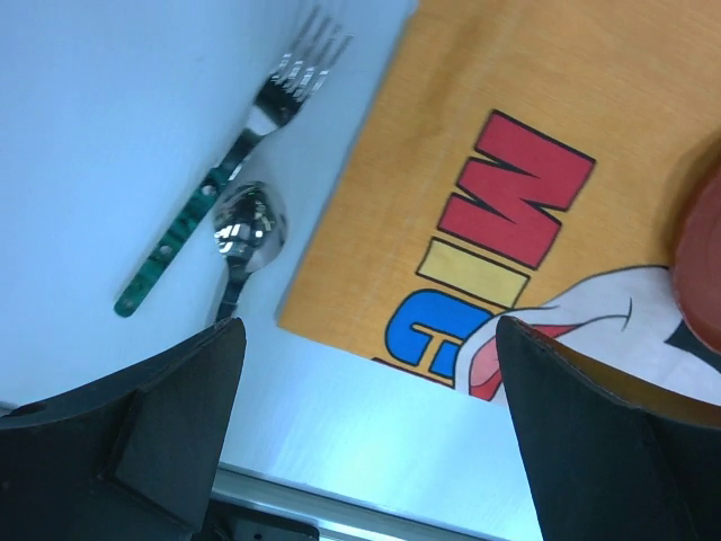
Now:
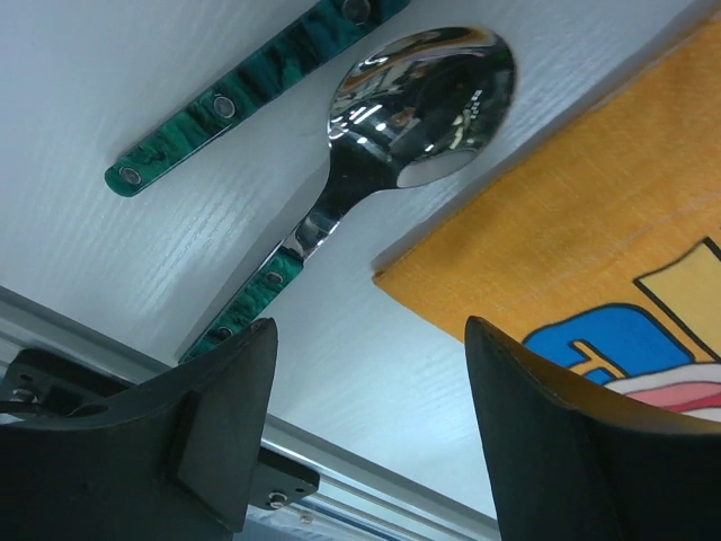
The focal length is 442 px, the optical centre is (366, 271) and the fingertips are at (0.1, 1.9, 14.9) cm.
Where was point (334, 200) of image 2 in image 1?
[234, 284]
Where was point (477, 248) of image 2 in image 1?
[323, 285]
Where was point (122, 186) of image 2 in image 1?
[124, 311]
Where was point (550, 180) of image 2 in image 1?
[336, 235]
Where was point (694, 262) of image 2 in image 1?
[438, 252]
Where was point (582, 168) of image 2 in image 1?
[347, 223]
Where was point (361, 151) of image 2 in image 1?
[235, 253]
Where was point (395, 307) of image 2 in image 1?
[298, 340]
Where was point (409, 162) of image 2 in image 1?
[255, 248]
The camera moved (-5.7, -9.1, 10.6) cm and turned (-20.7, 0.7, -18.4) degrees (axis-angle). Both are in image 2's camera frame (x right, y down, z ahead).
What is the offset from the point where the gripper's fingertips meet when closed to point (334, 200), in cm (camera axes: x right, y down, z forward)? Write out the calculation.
In image 1: (234, 284)
Lens distortion: small
Corrected for the turn = (234, 284) rotated by (20.7, -0.7, 18.4) degrees = (248, 73)
Shift in y = 73 - 200 = -127 px
Pixels from centre = 73 - 271 = -198 px
Depth = (focal length × move down - pixels from centre × move ahead) / shift = (442 × (-9.1) - (-198) × 10.6) / (-127) = (-4022.2 - (-2098.8)) / (-127) = -1923.4 / (-127) = 15.1 cm
Right of the camera = (x - centre x) × depth / focal length = (334 - 366) × 15.1 / 442 = -1.1 cm
Down from the camera = (y - centre y) × depth / focal length = (200 - 271) × 15.1 / 442 = -2.4 cm
Offset = (right, down, depth) - fingertips = (-1.1, -2.4, 15.1) - (0.1, 1.9, 14.9) = (-1.2, -4.3, 0.2) cm
Would closing now pinch that exact spot? no
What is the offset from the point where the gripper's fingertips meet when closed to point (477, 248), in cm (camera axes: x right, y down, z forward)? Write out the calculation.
In image 1: (323, 285)
Lens distortion: small
Corrected for the turn = (323, 285) rotated by (20.7, -0.7, 18.4) degrees = (339, 106)
Shift in y = 106 - 248 = -142 px
Pixels from centre = 106 - 271 = -165 px
Depth = (focal length × move down - pixels from centre × move ahead) / shift = (442 × (-9.1) - (-165) × 10.6) / (-142) = (-4022.2 - (-1749)) / (-142) = -2273.2 / (-142) = 16.0 cm
Right of the camera = (x - centre x) × depth / focal length = (477 - 366) × 16.0 / 442 = 4.0 cm
Down from the camera = (y - centre y) × depth / focal length = (248 - 271) × 16.0 / 442 = -0.8 cm
Offset = (right, down, depth) - fingertips = (4.0, -0.8, 16.0) - (0.1, 1.9, 14.9) = (3.9, -2.7, 1.1) cm
Would closing now pinch that exact spot? no
